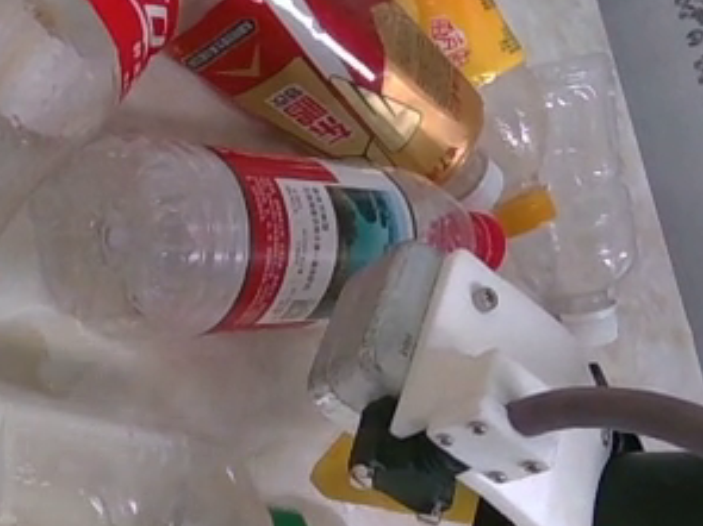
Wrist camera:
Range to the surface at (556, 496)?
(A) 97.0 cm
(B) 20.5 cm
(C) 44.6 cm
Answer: B
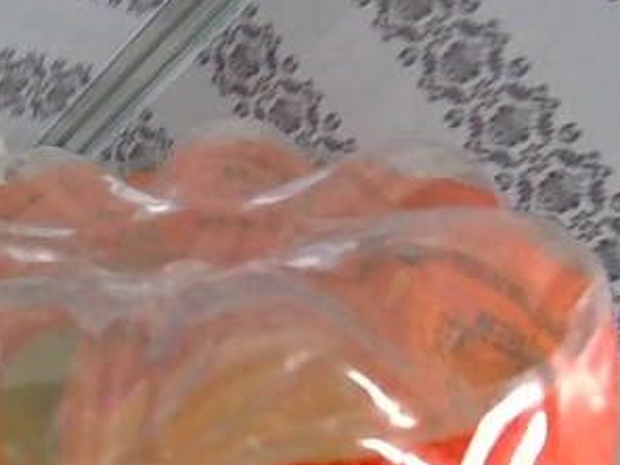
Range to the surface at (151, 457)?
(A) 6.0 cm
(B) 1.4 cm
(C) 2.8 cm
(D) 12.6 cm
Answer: A
